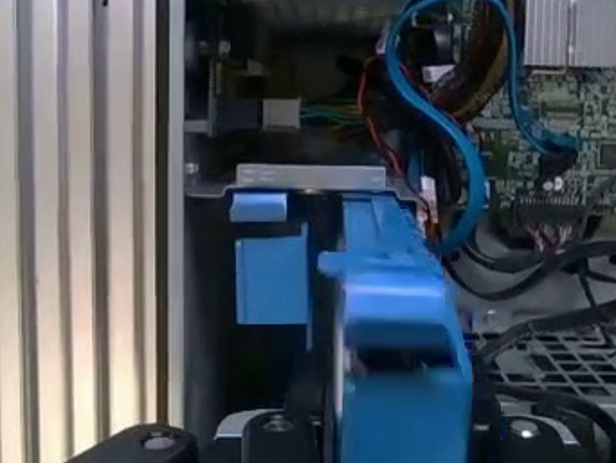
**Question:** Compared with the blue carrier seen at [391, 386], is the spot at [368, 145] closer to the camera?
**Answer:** No.

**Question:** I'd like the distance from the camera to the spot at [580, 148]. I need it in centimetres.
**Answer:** 33.4 cm.

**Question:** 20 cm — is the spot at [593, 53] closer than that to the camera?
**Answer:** No.

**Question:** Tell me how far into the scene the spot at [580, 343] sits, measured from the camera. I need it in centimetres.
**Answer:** 34.1 cm.

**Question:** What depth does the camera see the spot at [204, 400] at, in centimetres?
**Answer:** 26.6 cm.

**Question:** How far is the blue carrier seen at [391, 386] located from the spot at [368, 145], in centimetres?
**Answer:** 17.8 cm.

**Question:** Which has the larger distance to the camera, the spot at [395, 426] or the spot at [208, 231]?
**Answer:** The spot at [208, 231].

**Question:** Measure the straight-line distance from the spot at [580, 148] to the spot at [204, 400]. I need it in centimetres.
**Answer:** 20.7 cm.

